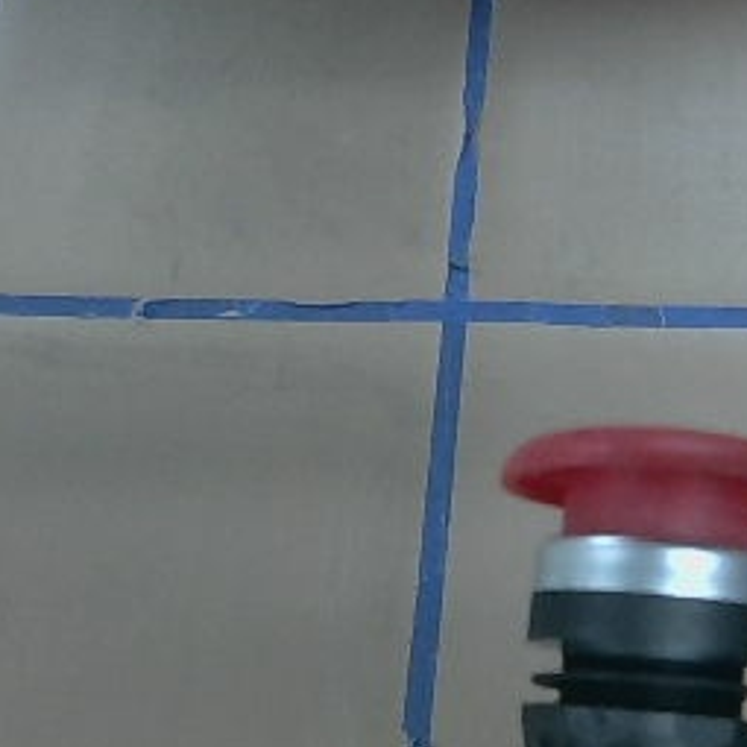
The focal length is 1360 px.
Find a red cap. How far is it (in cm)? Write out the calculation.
Location: (645, 481)
Endpoints: (664, 540), (674, 429)
Apparent size = sqrt((674 - 664)**2 + (540 - 429)**2) = 111 px
True size ~ 1.2 cm
Distance = focal length * true size / apparent size = 1360 * 1.2 / 111 = 14.7 cm
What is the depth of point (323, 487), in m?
0.528
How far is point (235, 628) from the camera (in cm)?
50.6
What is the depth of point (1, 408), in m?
0.552
